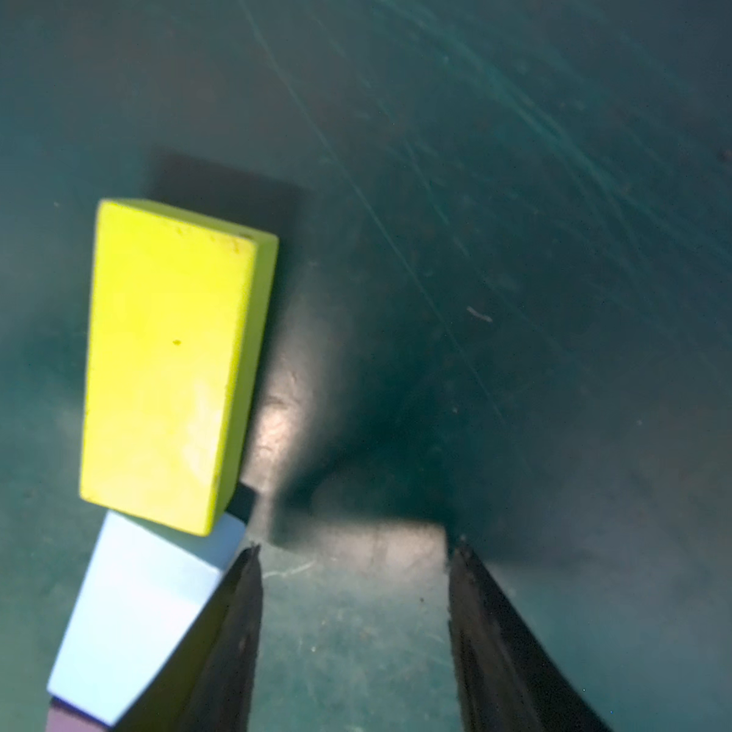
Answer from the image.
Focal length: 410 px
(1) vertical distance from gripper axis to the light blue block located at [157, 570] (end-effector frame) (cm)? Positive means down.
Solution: -0.9
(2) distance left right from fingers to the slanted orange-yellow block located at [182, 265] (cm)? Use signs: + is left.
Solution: +2.9
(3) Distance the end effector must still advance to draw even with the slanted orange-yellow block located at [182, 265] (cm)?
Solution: 0.8
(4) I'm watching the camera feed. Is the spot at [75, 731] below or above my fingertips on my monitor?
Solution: below
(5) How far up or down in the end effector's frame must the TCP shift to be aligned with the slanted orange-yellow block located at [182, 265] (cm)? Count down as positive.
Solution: -6.8
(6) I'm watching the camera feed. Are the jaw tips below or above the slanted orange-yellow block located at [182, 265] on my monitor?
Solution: below
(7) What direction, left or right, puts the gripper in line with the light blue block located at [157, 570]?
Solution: left
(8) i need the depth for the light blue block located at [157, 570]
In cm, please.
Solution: 8.8
